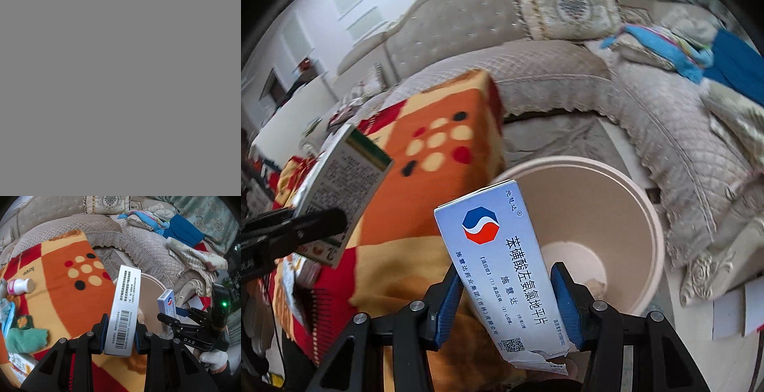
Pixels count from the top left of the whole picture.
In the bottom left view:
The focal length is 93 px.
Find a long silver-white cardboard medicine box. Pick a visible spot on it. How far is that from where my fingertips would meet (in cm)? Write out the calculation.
Where the fingertips would meet: pixel (119, 319), depth: about 13.1 cm
Long silver-white cardboard medicine box: pixel (124, 310), depth: about 9.8 cm
Forward = object depth - fingertip depth = 9.8 - 13.1 = -3.3 cm
Right of the fingertips: about 0.6 cm
Down from the fingertips: about -1.8 cm
Straight-line distance = sqrt(forward^2 + right^2 + down^2) = sqrt((-3.3)^2 + 0.6^2 + (-1.8)^2) = 3.8 cm
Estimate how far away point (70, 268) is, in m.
0.236
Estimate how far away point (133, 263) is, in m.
0.996
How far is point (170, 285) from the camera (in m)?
0.612
